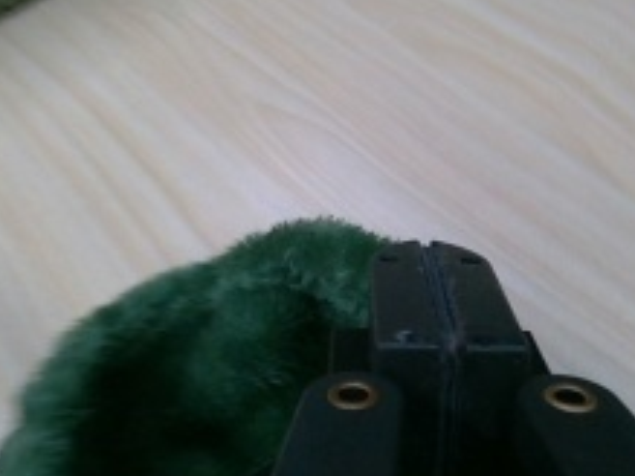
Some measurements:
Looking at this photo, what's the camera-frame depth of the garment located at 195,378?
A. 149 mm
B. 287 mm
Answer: A
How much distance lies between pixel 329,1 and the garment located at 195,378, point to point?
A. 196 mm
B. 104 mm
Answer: A
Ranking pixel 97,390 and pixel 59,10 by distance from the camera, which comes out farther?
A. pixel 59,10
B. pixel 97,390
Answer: A
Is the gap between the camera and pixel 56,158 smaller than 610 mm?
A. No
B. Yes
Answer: B
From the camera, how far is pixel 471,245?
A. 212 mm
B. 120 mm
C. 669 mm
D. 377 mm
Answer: A
